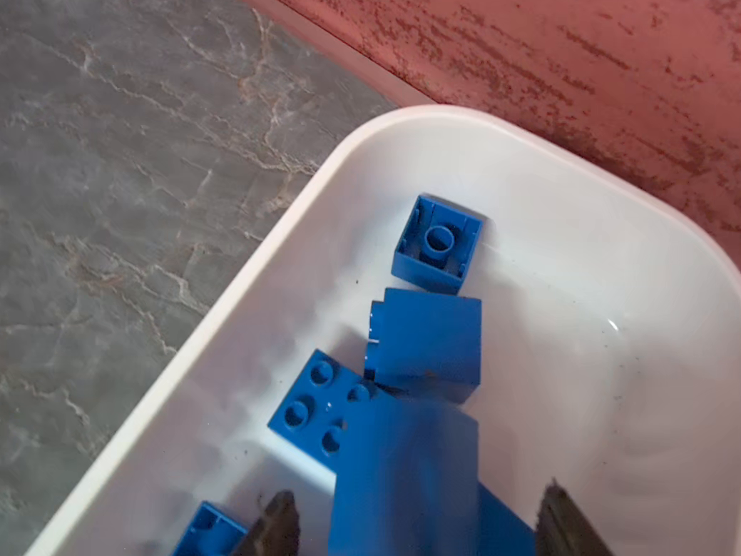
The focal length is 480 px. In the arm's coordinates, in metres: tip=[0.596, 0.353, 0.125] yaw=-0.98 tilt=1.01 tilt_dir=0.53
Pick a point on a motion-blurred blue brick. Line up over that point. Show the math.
Motion-blurred blue brick: at (406, 468)
Where the gripper would land: (390, 531)
Gap right in the picture ≈ 0.004 m
Gap up in the picture ≈ 0.014 m
Picture right, in the arm's axes = (cos(yaw), sin(yaw)) = (cos(-0.98), sin(-0.98)) = (0.557, -0.830)
Picture up, in the arm's axes = (-sin(yaw), cos(yaw)) = (0.830, 0.557)
Move = gap right × picture right + gap up × picture up = 0.004 × (0.557, -0.830) + 0.014 × (0.830, 0.557) = (0.014, 0.004) m
Target = tip + move = (0.596, 0.353) + (0.014, 0.004) = (0.610, 0.357) m
Distance to move = √(0.014² + 0.004²) = 0.015 m
Lined up before moving (within 0.02 m)? 0.015 < 0.02, so yes
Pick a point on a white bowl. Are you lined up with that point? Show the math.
White bowl: at (623, 275)
Where the gripper would land: (390, 531)
Gap right in the picture ≈ 0.099 m
Gap up in the picture ≈ 0.089 m
Picture right, in the arm's axes = (cos(yaw), sin(yaw)) = (cos(-0.98), sin(-0.98)) = (0.557, -0.830)
Picture up, in the arm's axes = (-sin(yaw), cos(yaw)) = (0.830, 0.557)
Move = gap right × picture right + gap up × picture up = 0.099 × (0.557, -0.830) + 0.089 × (0.830, 0.557) = (0.129, -0.033) m
Target = tip + move = (0.596, 0.353) + (0.129, -0.033) = (0.725, 0.320) m
Distance to move = √(0.129² + (-0.033)²) = 0.133 m
Lined up (within 0.02 m)? 0.133 ≥ 0.02, so no
